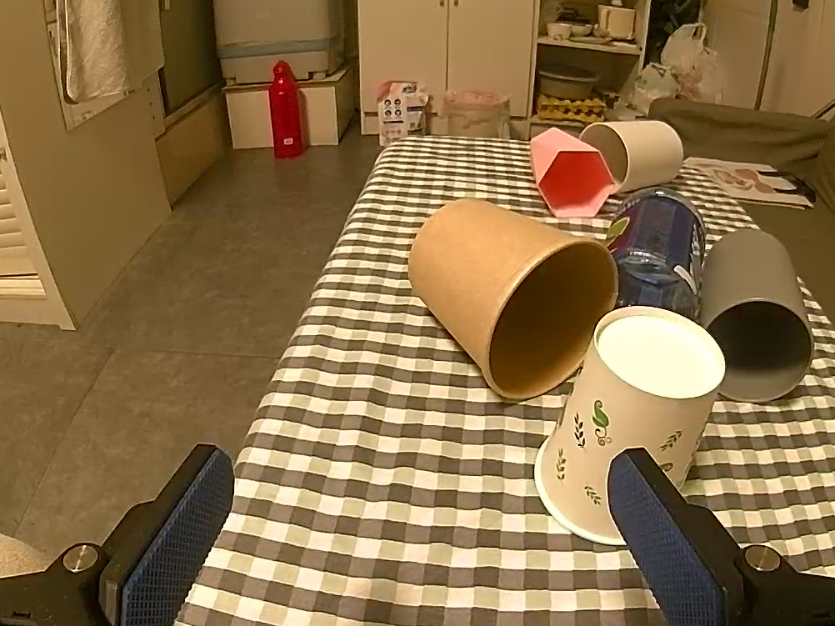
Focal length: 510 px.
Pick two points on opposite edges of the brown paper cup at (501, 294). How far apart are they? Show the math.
Real span ≈ 8.0 cm
Edges: (449, 336), (575, 235)
Apparent span = √((575 - 449)² + (336 - 235)²) = 161 px
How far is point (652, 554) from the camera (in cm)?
8.2
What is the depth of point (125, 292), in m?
1.214
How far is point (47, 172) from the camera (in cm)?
93.2
